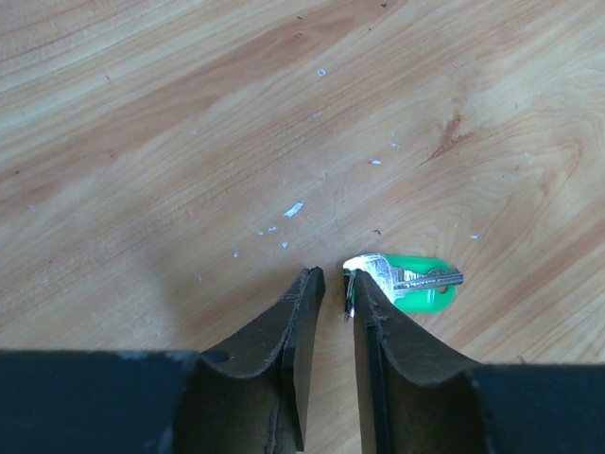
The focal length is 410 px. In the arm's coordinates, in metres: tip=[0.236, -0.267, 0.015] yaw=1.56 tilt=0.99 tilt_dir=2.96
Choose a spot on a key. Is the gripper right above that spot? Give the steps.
Key: pixel (411, 281)
Where the gripper would land: (328, 278)
Error right in the picture: about 0.033 m
Error up in the picture: about -0.002 m
Picture right, in the arm's axes = (cos(yaw), sin(yaw)) = (cos(1.56), sin(1.56)) = (0.011, 1.000)
Picture up, in the arm's axes = (-sin(yaw), cos(yaw)) = (-1.000, 0.011)
Move = error right * picture right + error up * picture up = 0.033 * (0.011, 1.000) + (-0.002) * (-1.000, 0.011) = (0.002, 0.033) m
Target = tip + move = (0.236, -0.267) + (0.002, 0.033) = (0.238, -0.234) m
Length of the move = sqrt(0.002^2 + 0.033^2) = 0.033 m
Lined up (within 0.02 m)? 0.033 >= 0.02, so no
